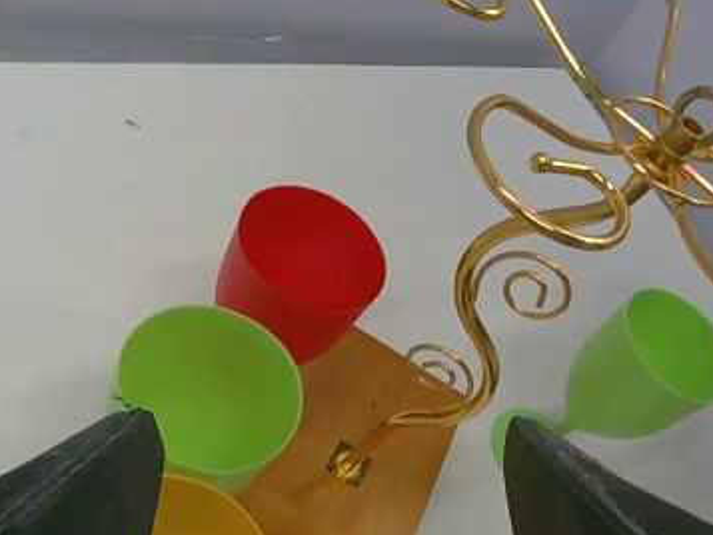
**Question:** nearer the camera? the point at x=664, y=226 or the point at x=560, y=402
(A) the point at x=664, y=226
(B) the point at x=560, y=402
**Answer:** B

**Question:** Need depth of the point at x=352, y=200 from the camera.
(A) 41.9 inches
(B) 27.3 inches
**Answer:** B

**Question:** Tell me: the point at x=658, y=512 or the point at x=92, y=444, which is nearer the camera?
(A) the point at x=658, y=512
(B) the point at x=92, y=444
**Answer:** A

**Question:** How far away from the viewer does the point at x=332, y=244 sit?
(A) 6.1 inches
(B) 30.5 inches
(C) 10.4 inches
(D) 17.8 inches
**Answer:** D

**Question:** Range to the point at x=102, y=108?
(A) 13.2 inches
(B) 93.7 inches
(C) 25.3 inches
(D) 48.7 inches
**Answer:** C

